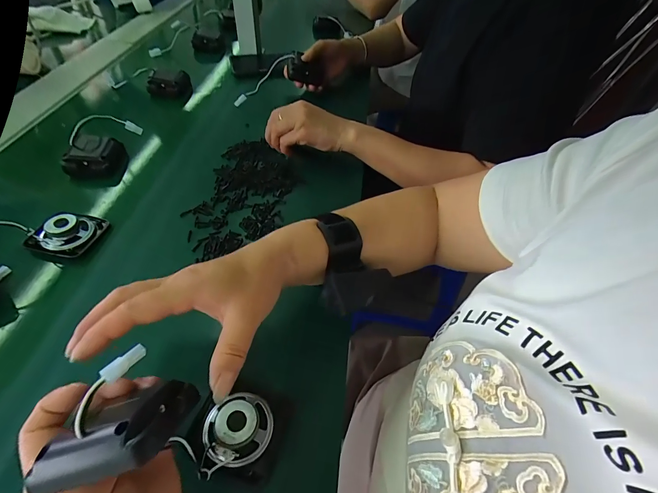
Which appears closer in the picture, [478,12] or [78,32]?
[478,12]

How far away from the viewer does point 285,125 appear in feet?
1.55

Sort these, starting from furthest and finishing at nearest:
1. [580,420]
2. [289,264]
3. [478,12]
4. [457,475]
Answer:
[478,12], [289,264], [457,475], [580,420]

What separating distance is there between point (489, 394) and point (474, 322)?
51mm

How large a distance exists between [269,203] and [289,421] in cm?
31.6

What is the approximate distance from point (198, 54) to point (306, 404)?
0.81 m

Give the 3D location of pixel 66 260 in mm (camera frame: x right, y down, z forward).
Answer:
(-300, 16, 373)

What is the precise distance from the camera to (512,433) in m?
0.18

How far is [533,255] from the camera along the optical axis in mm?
232

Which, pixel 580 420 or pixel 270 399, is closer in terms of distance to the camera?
pixel 580 420

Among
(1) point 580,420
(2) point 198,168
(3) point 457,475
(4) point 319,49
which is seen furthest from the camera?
(2) point 198,168

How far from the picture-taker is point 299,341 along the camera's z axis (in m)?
0.50

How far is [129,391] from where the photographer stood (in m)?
0.22

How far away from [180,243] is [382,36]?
0.62m

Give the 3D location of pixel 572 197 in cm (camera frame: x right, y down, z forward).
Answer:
(16.0, -3.3, 21.5)

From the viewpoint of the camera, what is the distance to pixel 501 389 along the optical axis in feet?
0.64

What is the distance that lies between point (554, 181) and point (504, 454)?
18.5cm

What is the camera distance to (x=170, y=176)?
762 mm

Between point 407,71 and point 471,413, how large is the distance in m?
1.09

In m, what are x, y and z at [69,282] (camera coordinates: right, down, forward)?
(-0.293, 0.041, 0.368)

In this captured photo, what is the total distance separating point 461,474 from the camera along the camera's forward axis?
0.623 ft

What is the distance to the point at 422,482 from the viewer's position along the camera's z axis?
8.20 inches

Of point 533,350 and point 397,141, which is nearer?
point 533,350
